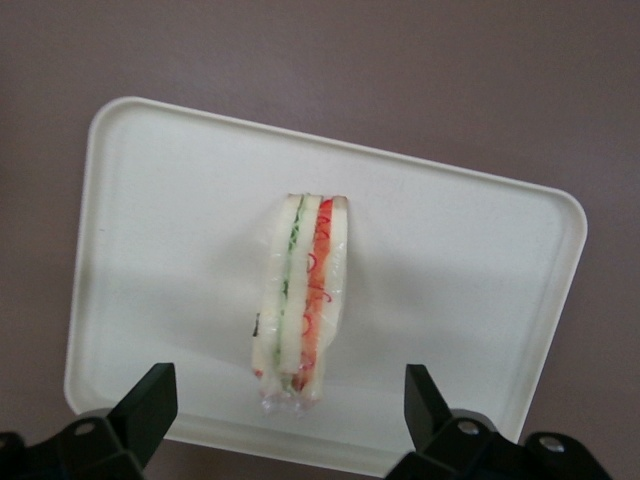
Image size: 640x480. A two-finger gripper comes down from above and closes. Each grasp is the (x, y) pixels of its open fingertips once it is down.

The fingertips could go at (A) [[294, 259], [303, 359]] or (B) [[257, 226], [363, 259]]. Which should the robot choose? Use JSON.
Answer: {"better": "B", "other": "too_narrow"}

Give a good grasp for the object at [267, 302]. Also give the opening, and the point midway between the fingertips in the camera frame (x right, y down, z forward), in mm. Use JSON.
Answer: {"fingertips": [[247, 289], [356, 309]], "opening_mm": 71, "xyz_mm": [-13, 35, 248]}

